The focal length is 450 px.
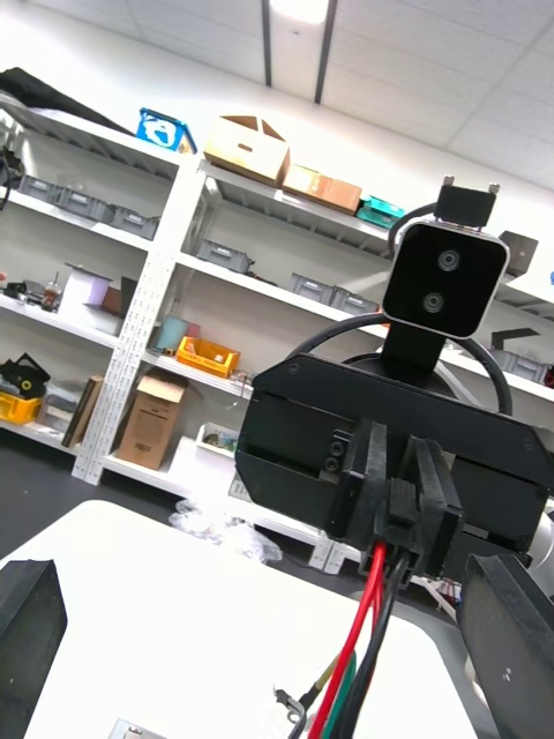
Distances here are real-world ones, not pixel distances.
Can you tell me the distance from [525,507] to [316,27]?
2487 millimetres

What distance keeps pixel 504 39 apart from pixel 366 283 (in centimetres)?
120.9

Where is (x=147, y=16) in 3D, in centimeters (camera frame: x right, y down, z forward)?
(-66.9, -187.0, 238.0)

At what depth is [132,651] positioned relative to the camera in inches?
22.07

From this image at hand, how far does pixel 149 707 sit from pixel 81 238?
100.17 inches

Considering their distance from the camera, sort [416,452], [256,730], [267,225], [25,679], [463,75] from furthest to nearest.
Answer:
[267,225] > [463,75] > [256,730] > [416,452] > [25,679]

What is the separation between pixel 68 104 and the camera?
2.190 metres

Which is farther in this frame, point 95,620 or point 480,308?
point 95,620

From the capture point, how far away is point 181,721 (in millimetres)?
493

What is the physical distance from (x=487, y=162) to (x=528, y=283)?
81.9 centimetres

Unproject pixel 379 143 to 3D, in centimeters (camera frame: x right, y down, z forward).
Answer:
(61.9, -131.0, 262.7)

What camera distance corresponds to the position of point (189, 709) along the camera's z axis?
1.678ft

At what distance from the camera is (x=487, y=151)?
8.205 feet

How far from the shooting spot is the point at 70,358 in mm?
2658

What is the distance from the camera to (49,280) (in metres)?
2.638

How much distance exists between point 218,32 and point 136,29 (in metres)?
0.546

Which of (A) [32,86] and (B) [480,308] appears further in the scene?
(A) [32,86]

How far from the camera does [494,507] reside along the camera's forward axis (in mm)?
174

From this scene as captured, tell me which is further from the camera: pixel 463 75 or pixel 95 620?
pixel 463 75

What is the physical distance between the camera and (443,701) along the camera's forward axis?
0.690 m

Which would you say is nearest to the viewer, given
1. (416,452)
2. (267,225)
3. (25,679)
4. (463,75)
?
(25,679)

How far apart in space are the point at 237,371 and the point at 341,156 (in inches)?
54.75

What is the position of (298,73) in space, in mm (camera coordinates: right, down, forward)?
(136, -1585, 2411)
